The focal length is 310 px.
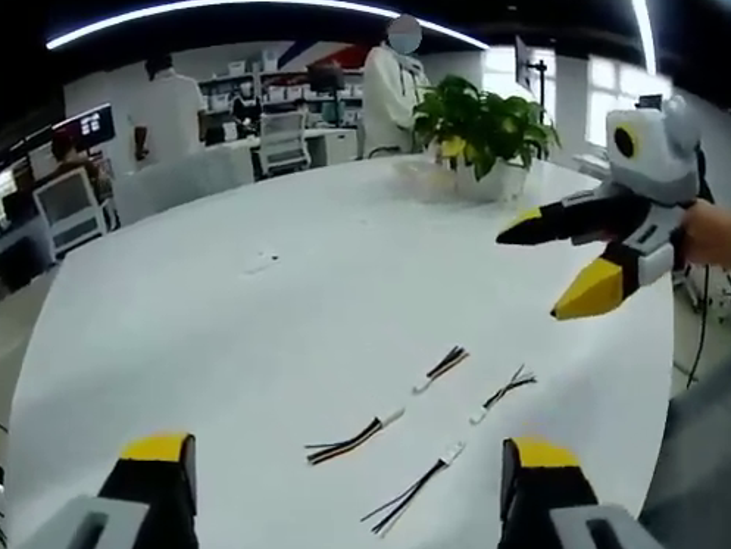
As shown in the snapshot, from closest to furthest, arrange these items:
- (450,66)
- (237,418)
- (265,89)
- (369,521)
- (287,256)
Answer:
(369,521), (237,418), (287,256), (265,89), (450,66)

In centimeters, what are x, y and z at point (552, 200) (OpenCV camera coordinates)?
(58.7, -24.0, 82.9)

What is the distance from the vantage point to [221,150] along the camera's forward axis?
935 millimetres

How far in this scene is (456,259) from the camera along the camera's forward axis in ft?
1.599

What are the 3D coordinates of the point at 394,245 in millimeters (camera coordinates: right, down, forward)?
(51, -51, 533)

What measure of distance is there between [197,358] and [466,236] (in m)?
0.493

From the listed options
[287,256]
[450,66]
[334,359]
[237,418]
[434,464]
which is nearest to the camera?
[434,464]

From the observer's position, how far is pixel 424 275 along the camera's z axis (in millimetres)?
446

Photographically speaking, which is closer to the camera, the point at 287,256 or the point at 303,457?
the point at 303,457

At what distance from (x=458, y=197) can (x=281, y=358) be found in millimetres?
627

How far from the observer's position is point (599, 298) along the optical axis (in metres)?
0.144

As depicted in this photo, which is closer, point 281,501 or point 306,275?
point 281,501

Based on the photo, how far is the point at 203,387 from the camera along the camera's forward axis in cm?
26.8

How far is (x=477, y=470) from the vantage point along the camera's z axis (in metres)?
0.195

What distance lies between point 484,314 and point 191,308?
1.290ft

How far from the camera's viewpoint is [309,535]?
0.506ft

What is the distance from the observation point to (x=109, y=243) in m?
0.651

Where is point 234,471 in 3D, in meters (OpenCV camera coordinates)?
(-0.104, 0.155, 0.194)

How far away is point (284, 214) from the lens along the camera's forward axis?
696mm

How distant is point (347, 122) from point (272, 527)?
5309 mm

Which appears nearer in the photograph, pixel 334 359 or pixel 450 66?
pixel 334 359

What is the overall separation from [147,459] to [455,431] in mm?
229

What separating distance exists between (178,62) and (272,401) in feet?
20.640
